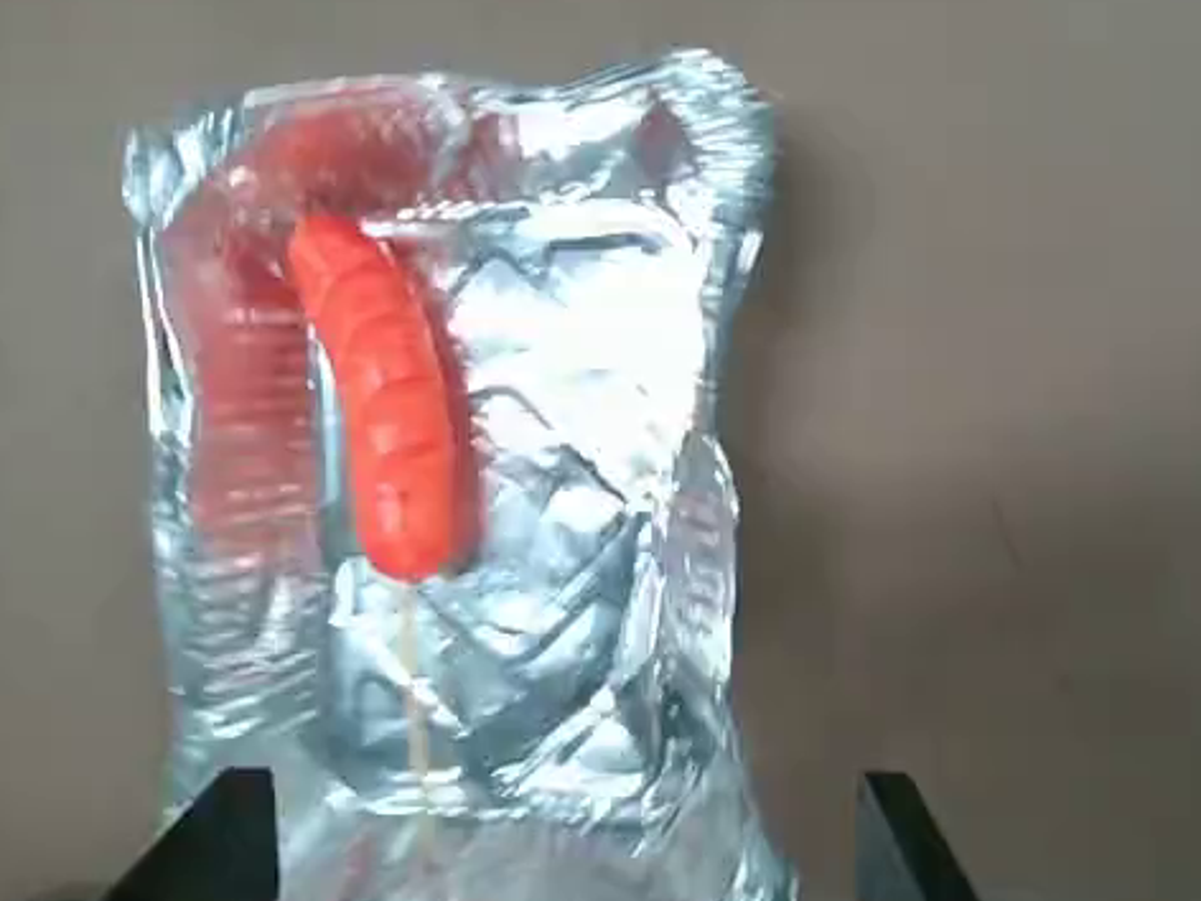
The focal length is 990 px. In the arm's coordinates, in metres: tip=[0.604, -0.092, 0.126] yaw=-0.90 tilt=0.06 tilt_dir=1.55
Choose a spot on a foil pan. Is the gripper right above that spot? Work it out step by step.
Foil pan: at (573, 601)
Where the gripper would land: (619, 620)
Error right in the image: about -0.013 m
Error up in the image: about 0.004 m
Image right, in the arm's axes = (cos(yaw), sin(yaw)) = (cos(-0.90), sin(-0.90)) = (0.622, -0.783)
Image up, in the arm's axes = (-sin(yaw), cos(yaw)) = (0.783, 0.622)
Move = error right * image right + error up * image up = -0.013 * (0.622, -0.783) + 0.004 * (0.783, 0.622) = (-0.005, 0.013) m
Goal = tip + move = (0.604, -0.092) + (-0.005, 0.013) = (0.599, -0.079) m
Distance to move = sqrt((-0.005)^2 + 0.013^2) = 0.014 m
Lined up (within 0.02 m)? 0.014 < 0.02, so yes
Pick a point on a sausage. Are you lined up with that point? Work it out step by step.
Sausage: at (395, 403)
Where the gripper would land: (619, 620)
Error right in the image: about -0.059 m
Error up in the image: about 0.057 m
Image right, in the arm's axes = (cos(yaw), sin(yaw)) = (cos(-0.90), sin(-0.90)) = (0.622, -0.783)
Image up, in the arm's axes = (-sin(yaw), cos(yaw)) = (0.783, 0.622)
Move = error right * image right + error up * image up = -0.059 * (0.622, -0.783) + 0.057 * (0.783, 0.622) = (0.008, 0.082) m
Goal = tip + move = (0.604, -0.092) + (0.008, 0.082) = (0.612, -0.010) m
Distance to move = sqrt(0.008^2 + 0.082^2) = 0.082 m
Lined up (within 0.02 m)? 0.082 >= 0.02, so no
